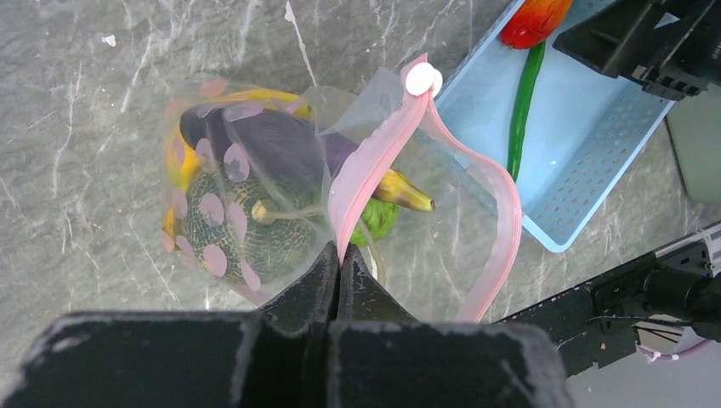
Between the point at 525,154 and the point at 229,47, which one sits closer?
the point at 229,47

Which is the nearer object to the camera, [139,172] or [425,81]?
[425,81]

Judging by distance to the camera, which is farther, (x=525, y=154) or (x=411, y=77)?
(x=525, y=154)

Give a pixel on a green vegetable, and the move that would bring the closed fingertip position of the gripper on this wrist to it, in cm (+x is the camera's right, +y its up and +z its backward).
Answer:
(378, 223), offset (2.1, 0.4, -14.3)

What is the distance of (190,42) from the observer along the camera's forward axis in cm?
37.0

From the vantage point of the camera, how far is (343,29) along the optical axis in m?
0.40

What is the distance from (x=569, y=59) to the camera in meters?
0.46

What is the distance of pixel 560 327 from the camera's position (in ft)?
1.59

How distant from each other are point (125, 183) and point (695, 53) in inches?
19.51

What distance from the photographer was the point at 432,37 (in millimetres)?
426

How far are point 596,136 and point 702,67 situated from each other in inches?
7.74

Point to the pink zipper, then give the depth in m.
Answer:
(374, 170), 0.138 m

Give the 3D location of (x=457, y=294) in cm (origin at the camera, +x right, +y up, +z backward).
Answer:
(12.0, -10.8, -45.0)

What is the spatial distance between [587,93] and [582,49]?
19.0cm

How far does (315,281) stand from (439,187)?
35.7cm

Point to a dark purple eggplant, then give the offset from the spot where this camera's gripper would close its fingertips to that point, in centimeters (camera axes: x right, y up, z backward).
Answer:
(272,140), offset (-5.1, 6.1, -9.2)

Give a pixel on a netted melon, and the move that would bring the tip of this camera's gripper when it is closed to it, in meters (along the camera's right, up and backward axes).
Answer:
[229, 225], offset (-0.088, 0.003, -0.117)

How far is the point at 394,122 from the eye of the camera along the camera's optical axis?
0.16 m

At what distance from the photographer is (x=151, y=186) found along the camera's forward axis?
1.212 ft

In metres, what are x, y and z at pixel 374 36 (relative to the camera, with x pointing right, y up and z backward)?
(0.017, 0.190, -0.411)

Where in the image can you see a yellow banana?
[403, 194]

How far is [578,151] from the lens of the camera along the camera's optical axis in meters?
0.46
